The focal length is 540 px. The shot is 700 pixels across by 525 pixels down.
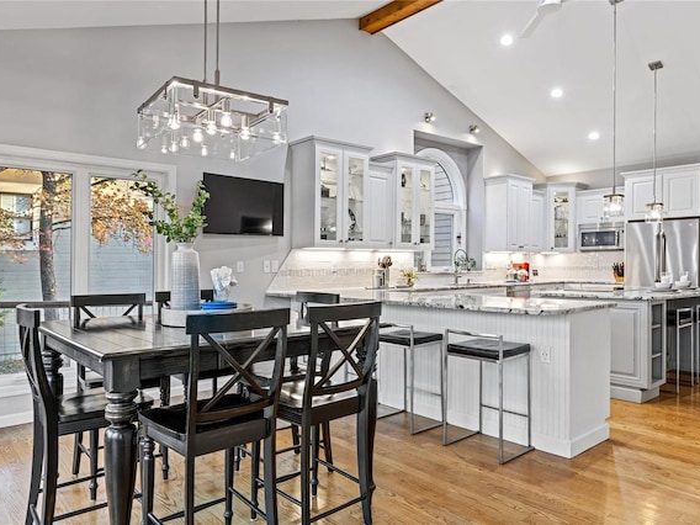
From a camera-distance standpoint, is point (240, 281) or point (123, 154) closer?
point (123, 154)

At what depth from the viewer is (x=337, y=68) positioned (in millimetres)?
6080

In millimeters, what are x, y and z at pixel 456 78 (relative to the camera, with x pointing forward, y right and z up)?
(7273, 1432, 2480)

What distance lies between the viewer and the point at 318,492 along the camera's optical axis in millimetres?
2833

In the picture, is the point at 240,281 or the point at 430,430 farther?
the point at 240,281

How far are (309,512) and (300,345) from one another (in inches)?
29.7

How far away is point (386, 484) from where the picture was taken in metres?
2.95

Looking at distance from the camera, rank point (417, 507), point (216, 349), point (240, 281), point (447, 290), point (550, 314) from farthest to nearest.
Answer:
point (447, 290) > point (240, 281) > point (550, 314) > point (417, 507) > point (216, 349)

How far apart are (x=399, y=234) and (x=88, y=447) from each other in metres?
4.02

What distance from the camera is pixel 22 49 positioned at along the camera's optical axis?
13.0 feet

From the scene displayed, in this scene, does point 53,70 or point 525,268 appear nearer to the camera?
point 53,70

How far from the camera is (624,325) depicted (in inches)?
190

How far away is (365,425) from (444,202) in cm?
594

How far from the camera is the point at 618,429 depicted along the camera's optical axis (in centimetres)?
397

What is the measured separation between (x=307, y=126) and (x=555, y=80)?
3.40m

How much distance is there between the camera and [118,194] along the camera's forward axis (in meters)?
4.53

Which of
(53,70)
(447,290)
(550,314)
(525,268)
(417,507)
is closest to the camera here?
(417,507)

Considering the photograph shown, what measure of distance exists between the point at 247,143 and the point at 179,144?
41 cm

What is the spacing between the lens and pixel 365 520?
2.46 m

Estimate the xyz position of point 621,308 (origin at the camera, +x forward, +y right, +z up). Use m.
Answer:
(4.88, 2.43, -0.41)

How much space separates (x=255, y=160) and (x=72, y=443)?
300 centimetres

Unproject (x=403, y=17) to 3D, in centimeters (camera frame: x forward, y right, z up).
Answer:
(595, 59, 270)

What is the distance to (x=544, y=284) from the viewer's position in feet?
26.0
